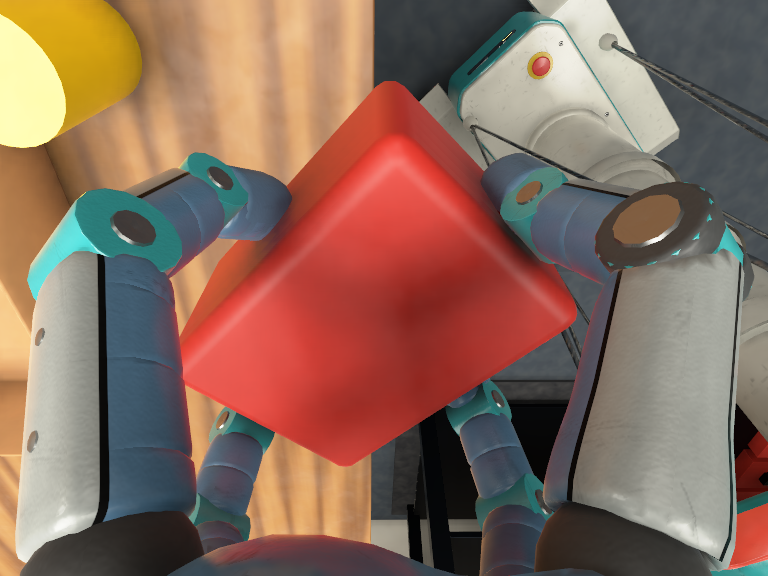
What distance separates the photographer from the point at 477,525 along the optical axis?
7.515ft

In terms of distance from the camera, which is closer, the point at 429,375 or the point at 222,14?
the point at 429,375

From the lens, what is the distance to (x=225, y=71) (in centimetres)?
29.7

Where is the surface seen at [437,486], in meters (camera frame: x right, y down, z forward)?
(0.168, 0.623, 1.433)

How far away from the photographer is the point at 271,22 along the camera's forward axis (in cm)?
28.1

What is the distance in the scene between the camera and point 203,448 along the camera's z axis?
1.752 ft

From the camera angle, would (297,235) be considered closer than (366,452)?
Yes

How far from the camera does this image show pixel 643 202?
6.3 cm

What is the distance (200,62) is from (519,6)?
95.3 centimetres

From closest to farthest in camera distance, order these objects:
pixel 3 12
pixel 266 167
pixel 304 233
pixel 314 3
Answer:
pixel 304 233 → pixel 3 12 → pixel 314 3 → pixel 266 167

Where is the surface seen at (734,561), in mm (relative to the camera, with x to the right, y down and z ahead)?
(233, 182, 304)

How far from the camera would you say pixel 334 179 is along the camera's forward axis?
0.279 ft

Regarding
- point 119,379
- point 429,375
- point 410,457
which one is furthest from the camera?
point 410,457

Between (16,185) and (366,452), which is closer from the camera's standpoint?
(366,452)

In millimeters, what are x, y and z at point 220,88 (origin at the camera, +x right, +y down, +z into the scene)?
(-108, -132, 303)

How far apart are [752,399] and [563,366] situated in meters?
1.31

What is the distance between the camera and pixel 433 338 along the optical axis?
100 mm

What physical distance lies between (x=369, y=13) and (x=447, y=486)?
2.04 m

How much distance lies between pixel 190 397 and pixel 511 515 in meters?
0.45

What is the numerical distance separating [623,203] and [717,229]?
0.01 metres

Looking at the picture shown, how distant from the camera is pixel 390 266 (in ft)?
0.29

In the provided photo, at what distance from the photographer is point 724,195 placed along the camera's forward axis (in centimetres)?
128.3

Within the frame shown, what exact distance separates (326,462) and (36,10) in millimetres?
491
